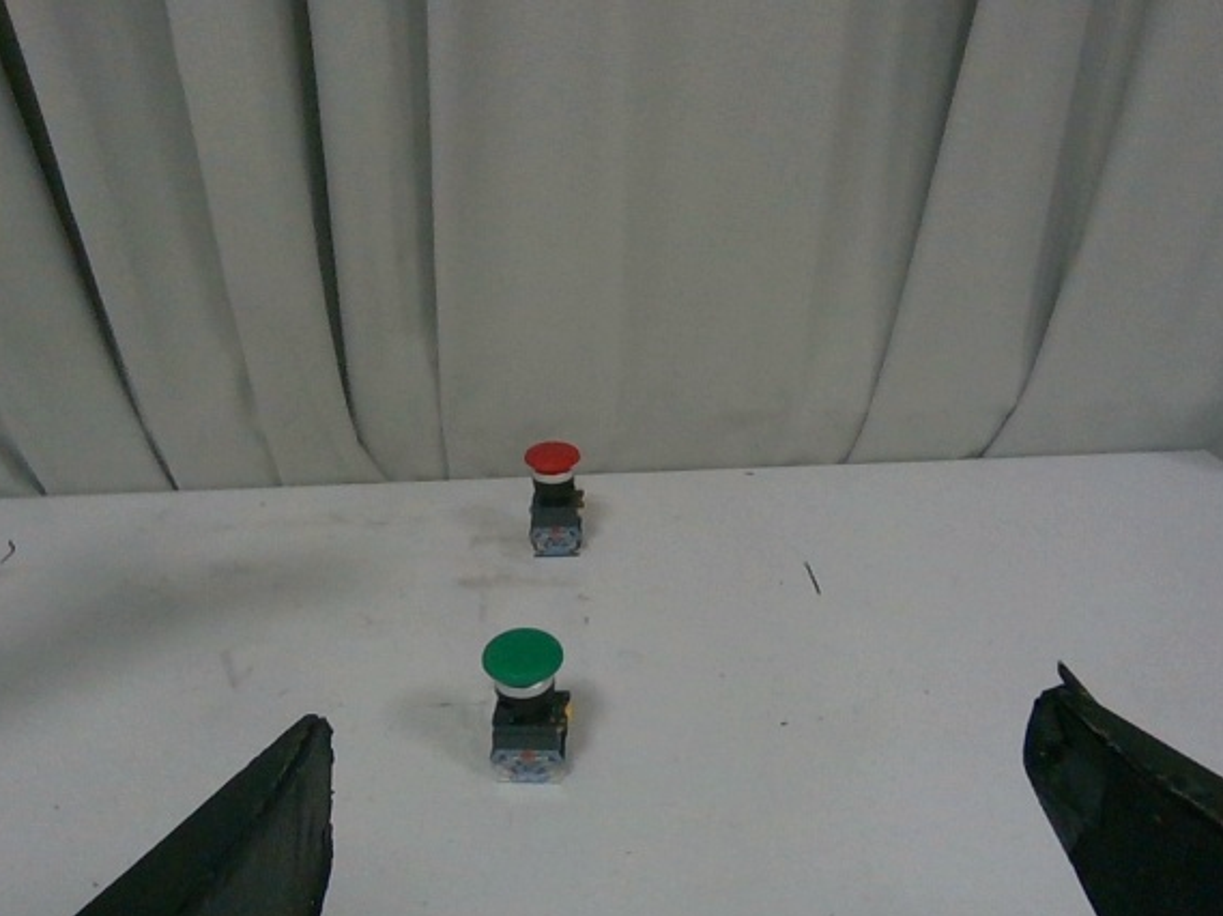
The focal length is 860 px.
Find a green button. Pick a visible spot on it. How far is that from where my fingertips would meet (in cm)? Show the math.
Where the fingertips would meet: at (646, 718), depth: about 10.0 cm
Green button: at (523, 656), depth: about 39.9 cm
Ahead = object depth - fingertip depth = 39.9 - 10.0 = 29.9 cm
Right of the fingertips: about -3.4 cm
Down from the fingertips: about 3.8 cm
Total distance = sqrt(ahead^2 + right^2 + down^2) = sqrt(29.9^2 + (-3.4)^2 + 3.8^2) = 30.3 cm
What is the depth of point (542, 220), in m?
0.58
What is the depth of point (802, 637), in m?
0.53
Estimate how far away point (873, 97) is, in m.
0.55
